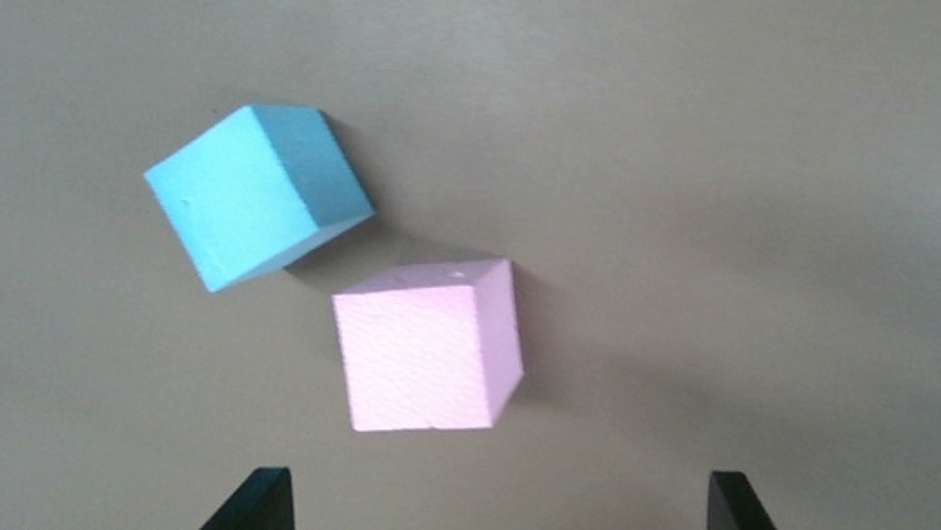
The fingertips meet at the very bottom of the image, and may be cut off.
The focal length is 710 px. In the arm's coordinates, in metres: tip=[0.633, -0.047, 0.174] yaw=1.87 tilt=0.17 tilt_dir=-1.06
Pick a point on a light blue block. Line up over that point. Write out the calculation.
Light blue block: pixel (261, 190)
Going straight down, the gripper lands at: (584, 328)
Gap right in the picture ≈ -0.127 m
Gap up in the picture ≈ 0.070 m
Picture right, in the arm's axes = (cos(yaw), sin(yaw)) = (cos(1.87), sin(1.87)) = (-0.295, 0.956)
Picture up, in the arm's axes = (-sin(yaw), cos(yaw)) = (-0.956, -0.295)
Move = gap right × picture right + gap up × picture up = -0.127 × (-0.295, 0.956) + 0.070 × (-0.956, -0.295) = (-0.029, -0.142) m
New position = tip + move = (0.633, -0.047) + (-0.029, -0.142) = (0.604, -0.189) m
Length of the move = √((-0.029)² + (-0.142)²) = 0.145 m
Already lined up (within 0.02 m)? 0.145 ≥ 0.02, so no
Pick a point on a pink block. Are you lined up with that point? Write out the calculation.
Pink block: pixel (432, 356)
Going straight down, the gripper lands at: (584, 328)
Gap right in the picture ≈ -0.056 m
Gap up in the picture ≈ 0.002 m
Picture right, in the arm's axes = (cos(yaw), sin(yaw)) = (cos(1.87), sin(1.87)) = (-0.295, 0.956)
Picture up, in the arm's axes = (-sin(yaw), cos(yaw)) = (-0.956, -0.295)
Move = gap right × picture right + gap up × picture up = -0.056 × (-0.295, 0.956) + 0.002 × (-0.956, -0.295) = (0.015, -0.054) m
New position = tip + move = (0.633, -0.047) + (0.015, -0.054) = (0.648, -0.101) m
Length of the move = √(0.015² + (-0.054)²) = 0.056 m
Lined up (within 0.02 m)? 0.056 ≥ 0.02, so no
